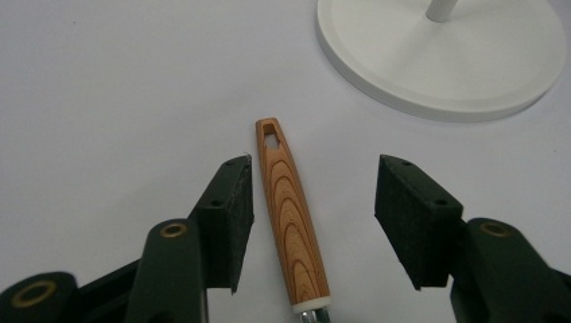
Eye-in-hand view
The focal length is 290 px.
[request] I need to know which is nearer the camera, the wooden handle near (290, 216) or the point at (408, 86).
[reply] The wooden handle near (290, 216)
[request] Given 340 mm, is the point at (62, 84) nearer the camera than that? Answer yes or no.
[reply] Yes
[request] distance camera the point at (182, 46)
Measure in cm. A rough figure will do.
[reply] About 25 cm
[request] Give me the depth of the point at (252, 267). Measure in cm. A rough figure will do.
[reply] About 17 cm
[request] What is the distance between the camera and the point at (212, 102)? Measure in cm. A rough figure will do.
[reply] About 22 cm
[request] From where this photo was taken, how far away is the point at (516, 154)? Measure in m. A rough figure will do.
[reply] About 0.20 m
